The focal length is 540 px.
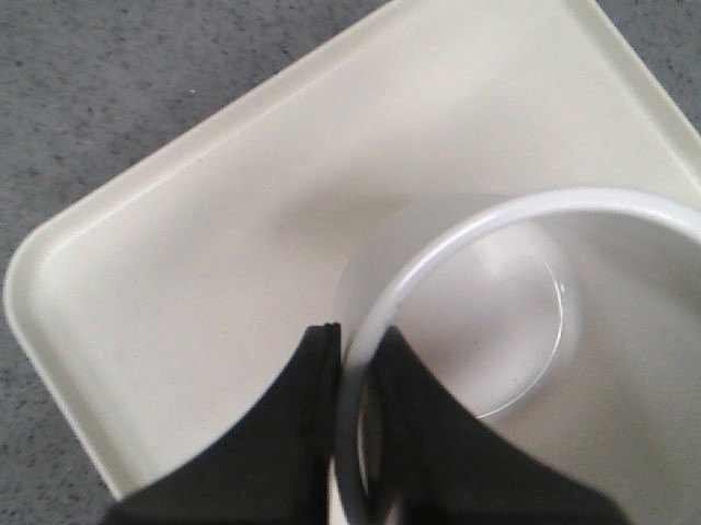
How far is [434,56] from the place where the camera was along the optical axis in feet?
0.874

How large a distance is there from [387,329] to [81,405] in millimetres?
189

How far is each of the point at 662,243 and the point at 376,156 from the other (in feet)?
0.494

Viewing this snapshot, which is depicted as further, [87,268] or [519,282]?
[87,268]

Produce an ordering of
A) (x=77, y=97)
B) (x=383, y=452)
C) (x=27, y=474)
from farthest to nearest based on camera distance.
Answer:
(x=77, y=97)
(x=27, y=474)
(x=383, y=452)

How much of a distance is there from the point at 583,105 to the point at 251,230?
0.173 meters

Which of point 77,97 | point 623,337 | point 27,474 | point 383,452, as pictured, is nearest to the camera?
point 383,452

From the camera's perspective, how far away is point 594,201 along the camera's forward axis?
0.344 feet

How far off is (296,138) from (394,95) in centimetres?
5.3

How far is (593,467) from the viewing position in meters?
0.163

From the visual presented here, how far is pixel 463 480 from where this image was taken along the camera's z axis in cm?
6.5

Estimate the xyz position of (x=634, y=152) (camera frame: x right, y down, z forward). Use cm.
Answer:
(13.8, -4.2, 26.4)

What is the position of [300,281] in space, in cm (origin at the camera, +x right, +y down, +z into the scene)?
(-2.4, 2.0, 25.2)

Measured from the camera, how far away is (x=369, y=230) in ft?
0.837

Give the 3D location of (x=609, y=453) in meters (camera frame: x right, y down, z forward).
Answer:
(0.077, 0.065, 0.162)

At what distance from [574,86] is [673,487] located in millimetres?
188

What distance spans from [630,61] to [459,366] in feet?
0.591

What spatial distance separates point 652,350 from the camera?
0.525 feet

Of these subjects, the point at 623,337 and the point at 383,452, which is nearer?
the point at 383,452

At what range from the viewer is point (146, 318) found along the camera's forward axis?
248 millimetres

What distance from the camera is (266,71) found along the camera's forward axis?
0.870 ft

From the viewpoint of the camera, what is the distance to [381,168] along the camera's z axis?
0.849ft
